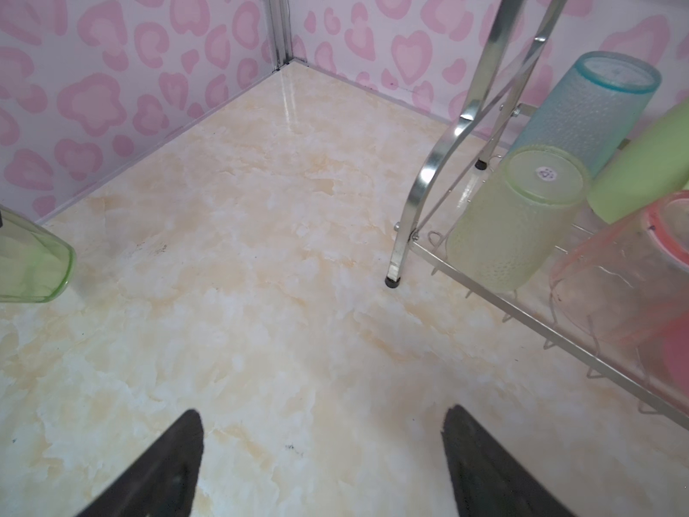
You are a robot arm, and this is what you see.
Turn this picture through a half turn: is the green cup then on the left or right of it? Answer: left
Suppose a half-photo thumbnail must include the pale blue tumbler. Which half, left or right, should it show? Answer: right
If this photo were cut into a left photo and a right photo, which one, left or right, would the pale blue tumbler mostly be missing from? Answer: left
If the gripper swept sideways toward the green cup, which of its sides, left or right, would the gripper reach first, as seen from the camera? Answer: left
